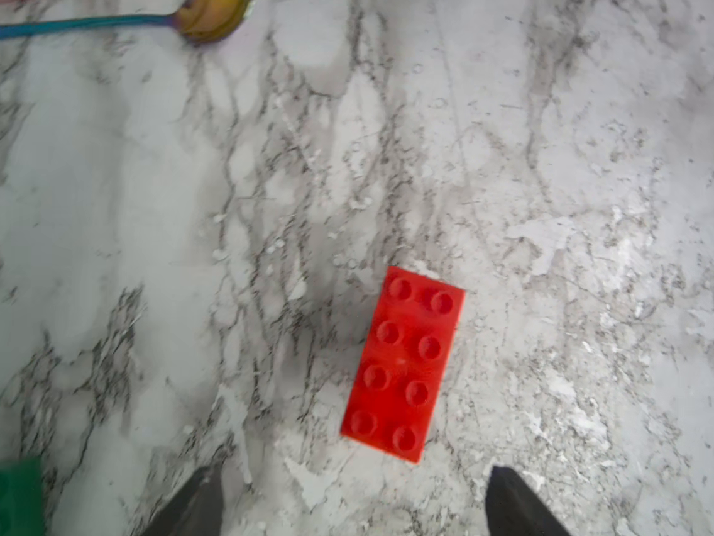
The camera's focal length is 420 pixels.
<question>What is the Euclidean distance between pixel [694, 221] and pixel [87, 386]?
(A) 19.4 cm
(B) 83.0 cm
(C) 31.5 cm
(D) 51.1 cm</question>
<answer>C</answer>
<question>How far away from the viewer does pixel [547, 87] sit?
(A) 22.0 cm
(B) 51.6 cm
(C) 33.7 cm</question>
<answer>A</answer>
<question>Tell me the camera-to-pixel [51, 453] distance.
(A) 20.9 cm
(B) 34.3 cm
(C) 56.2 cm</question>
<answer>A</answer>
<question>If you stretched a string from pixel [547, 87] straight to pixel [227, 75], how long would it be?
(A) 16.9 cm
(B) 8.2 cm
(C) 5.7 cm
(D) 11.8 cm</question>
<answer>A</answer>
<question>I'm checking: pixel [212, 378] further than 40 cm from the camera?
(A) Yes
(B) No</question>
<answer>B</answer>
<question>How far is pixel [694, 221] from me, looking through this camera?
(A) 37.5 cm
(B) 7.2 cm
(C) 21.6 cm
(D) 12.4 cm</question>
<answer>C</answer>
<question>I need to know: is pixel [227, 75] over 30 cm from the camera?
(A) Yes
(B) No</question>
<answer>B</answer>
